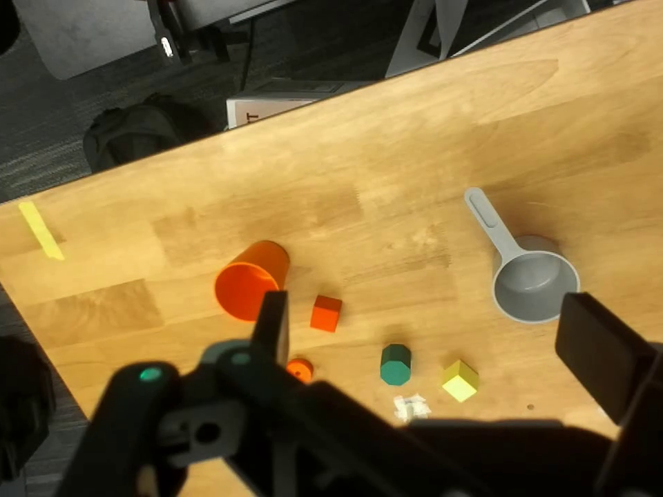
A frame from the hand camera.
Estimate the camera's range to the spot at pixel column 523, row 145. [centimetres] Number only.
53
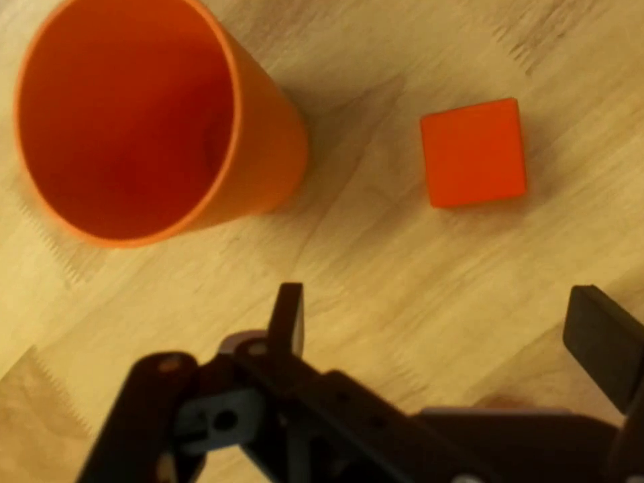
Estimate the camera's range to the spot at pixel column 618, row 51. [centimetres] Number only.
17
